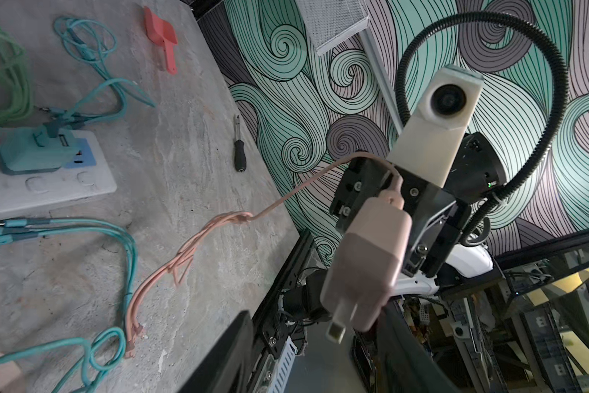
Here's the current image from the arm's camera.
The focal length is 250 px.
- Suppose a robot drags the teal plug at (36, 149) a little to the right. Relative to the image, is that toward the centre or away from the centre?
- Toward the centre
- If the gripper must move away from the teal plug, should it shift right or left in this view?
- Right
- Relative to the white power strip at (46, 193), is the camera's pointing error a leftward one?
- No
